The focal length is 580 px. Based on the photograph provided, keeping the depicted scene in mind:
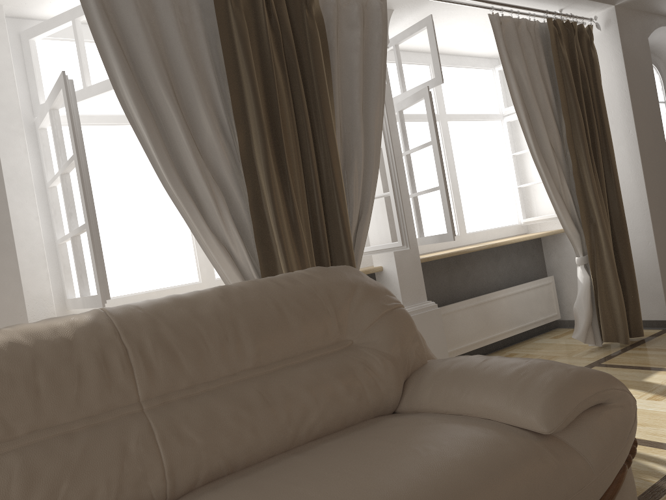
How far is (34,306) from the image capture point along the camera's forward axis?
258cm

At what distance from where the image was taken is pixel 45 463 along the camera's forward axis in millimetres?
1172

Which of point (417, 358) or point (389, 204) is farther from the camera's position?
point (389, 204)

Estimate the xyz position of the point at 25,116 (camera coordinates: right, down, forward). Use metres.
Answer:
(-1.46, -0.63, 2.74)

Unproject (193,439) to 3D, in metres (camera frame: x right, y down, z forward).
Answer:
(-0.32, 0.43, 1.33)

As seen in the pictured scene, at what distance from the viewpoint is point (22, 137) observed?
262cm

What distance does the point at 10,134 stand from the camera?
2.60 m

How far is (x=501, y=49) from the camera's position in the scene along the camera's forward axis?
3542 millimetres

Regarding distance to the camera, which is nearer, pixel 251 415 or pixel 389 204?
pixel 251 415

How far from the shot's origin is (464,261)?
4.23 m

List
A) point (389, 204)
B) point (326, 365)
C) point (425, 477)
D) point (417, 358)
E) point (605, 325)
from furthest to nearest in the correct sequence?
1. point (605, 325)
2. point (389, 204)
3. point (417, 358)
4. point (326, 365)
5. point (425, 477)

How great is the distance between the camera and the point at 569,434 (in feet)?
4.43

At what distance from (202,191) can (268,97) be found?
51 cm

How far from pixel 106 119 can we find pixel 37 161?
0.40m

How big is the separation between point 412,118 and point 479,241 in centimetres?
110

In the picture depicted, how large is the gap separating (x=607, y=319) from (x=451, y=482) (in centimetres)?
305

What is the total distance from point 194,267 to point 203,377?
5.95 feet

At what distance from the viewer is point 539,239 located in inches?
188

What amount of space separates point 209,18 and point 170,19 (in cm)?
18

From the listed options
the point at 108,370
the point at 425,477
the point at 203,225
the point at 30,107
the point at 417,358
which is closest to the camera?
the point at 425,477

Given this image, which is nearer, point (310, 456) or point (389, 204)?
point (310, 456)

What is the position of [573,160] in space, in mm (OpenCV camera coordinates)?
(1571, -583, 3761)

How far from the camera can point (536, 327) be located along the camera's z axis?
14.6 feet
